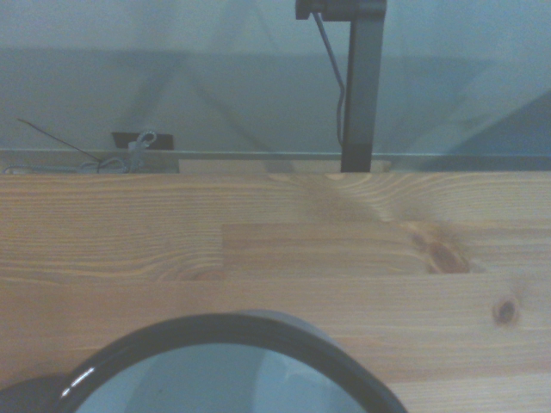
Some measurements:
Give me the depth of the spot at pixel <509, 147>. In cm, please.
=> Approximately 114.7cm.
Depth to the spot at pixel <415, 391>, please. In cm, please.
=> Somewhere near 39.2cm.
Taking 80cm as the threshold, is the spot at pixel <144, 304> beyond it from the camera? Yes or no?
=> No.
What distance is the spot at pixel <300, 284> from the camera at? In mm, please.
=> Depth: 405mm.
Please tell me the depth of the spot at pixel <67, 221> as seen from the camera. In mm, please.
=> The depth is 399mm.
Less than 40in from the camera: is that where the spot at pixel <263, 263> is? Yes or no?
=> Yes.
